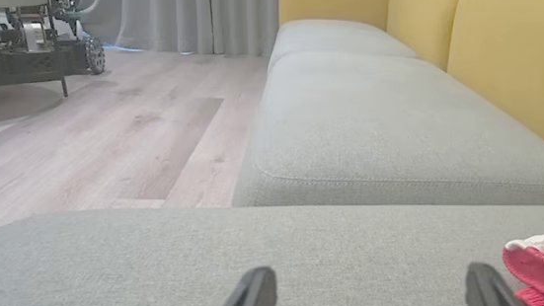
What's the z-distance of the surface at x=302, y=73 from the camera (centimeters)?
roughly 127.5 cm
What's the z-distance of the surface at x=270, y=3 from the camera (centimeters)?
roughly 391.2 cm
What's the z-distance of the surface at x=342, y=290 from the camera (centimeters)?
roughly 35.3 cm
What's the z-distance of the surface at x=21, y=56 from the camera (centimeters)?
roughly 279.5 cm
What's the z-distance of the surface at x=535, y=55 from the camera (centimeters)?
roughly 100.2 cm
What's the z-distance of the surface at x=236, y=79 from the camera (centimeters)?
roughly 304.1 cm
